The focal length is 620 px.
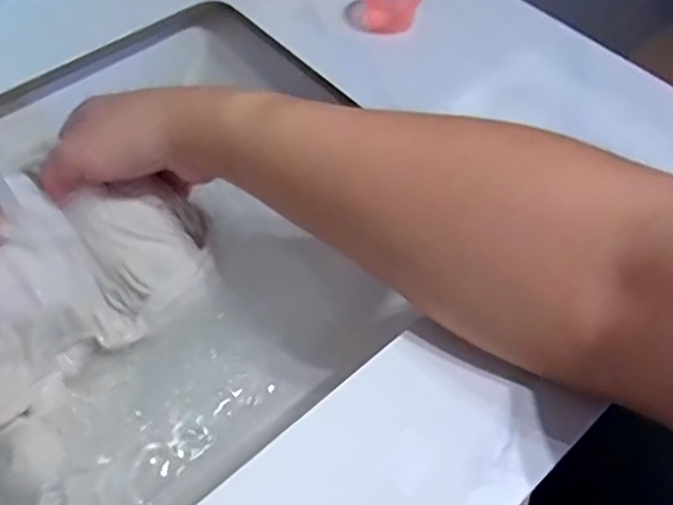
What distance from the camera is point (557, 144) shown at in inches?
11.39

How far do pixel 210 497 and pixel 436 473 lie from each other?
3.99 inches

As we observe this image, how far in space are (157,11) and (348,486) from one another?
1.286ft

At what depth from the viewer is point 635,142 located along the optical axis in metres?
0.434

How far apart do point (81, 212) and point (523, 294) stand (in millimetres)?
266

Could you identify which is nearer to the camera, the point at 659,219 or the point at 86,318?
the point at 659,219

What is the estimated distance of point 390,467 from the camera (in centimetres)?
28.6

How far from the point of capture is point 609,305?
25.7 cm

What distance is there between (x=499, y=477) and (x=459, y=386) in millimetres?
44

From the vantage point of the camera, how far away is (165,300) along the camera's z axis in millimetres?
402

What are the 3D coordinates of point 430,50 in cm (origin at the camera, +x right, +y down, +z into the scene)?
(6.7, -14.5, 44.5)

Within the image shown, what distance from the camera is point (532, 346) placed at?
11.19 inches

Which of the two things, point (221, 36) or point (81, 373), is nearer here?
point (81, 373)

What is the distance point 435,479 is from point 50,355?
0.246 metres

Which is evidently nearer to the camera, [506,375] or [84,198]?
[506,375]

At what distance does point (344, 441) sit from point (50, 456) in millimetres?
197

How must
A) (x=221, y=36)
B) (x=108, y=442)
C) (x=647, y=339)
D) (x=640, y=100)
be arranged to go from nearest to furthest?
1. (x=647, y=339)
2. (x=108, y=442)
3. (x=640, y=100)
4. (x=221, y=36)

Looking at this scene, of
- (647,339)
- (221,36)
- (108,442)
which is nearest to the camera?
(647,339)

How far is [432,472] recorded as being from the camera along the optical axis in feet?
0.934

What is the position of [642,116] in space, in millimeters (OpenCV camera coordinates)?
(211, -94, 436)

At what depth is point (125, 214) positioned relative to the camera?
39.1 centimetres

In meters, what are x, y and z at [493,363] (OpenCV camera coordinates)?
(0.077, 0.054, 0.310)

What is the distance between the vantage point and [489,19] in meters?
0.448
